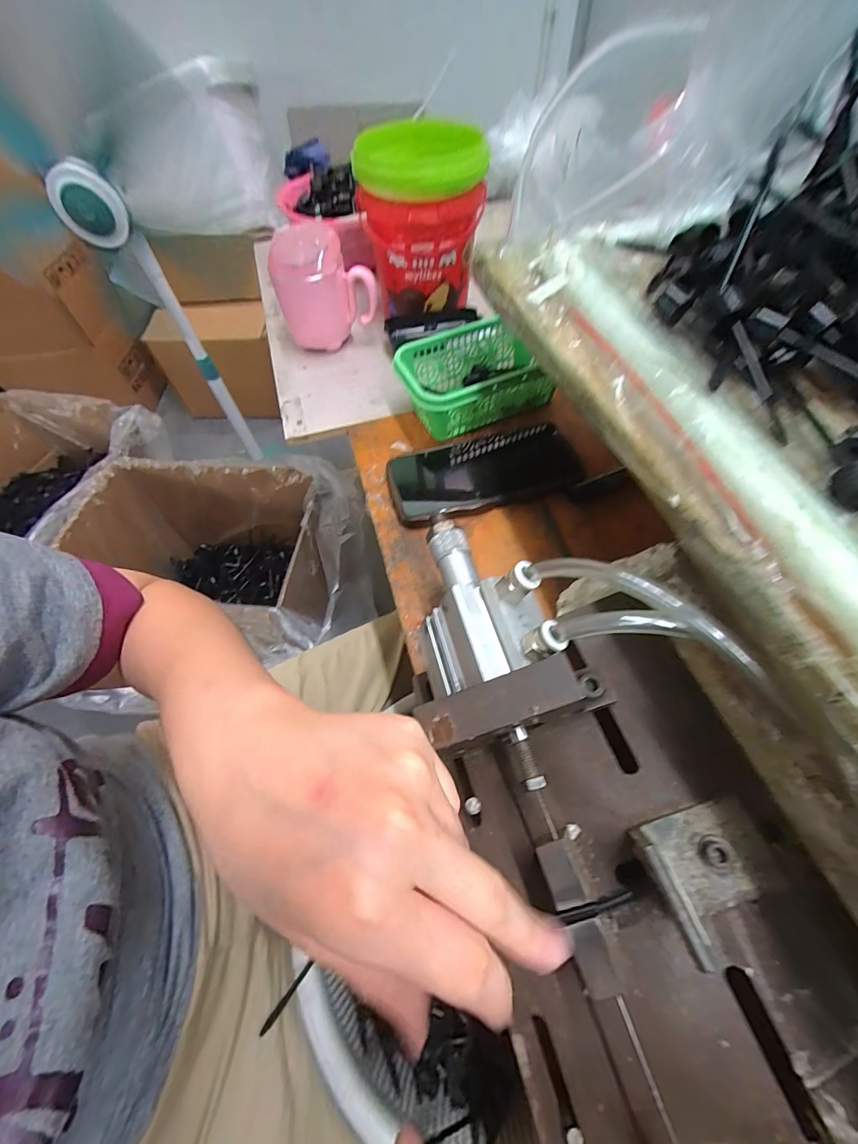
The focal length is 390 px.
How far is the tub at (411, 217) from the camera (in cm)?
44.9
